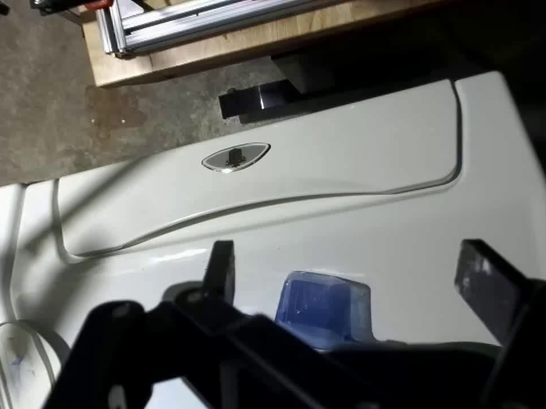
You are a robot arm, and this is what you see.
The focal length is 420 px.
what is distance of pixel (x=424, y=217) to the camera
I'd say 45.6 cm.
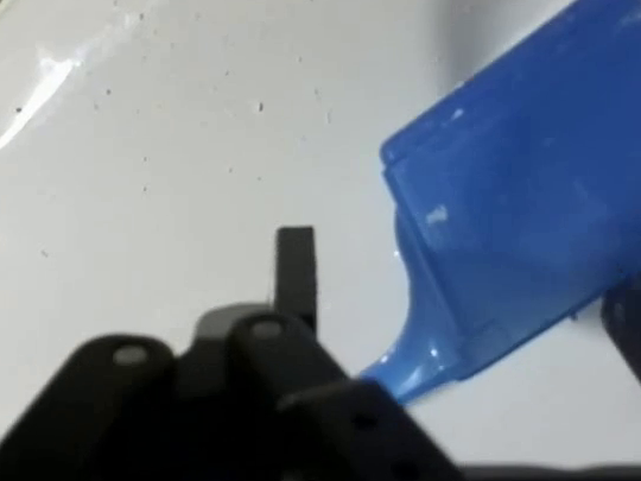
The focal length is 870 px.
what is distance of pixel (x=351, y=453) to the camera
I'd say 9.2 cm.
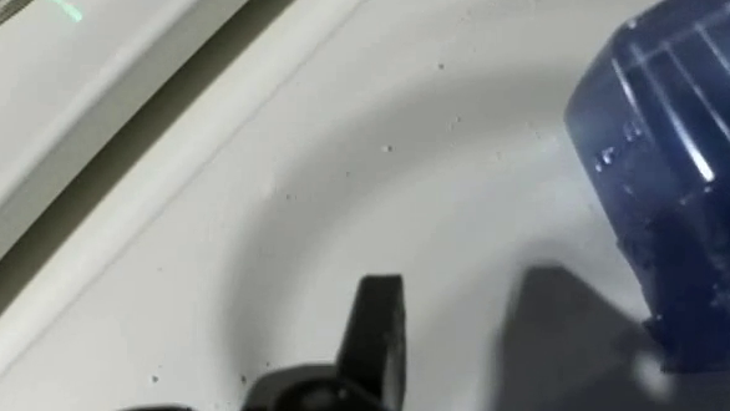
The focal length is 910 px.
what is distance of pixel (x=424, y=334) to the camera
I'd say 20.8 cm.
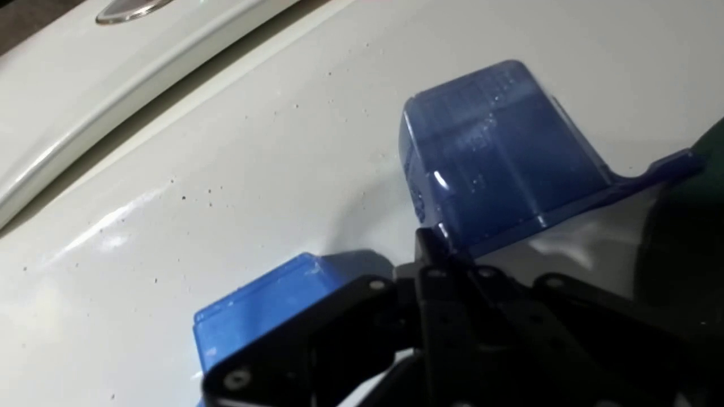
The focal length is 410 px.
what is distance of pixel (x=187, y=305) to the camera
I'd say 20.9 cm.
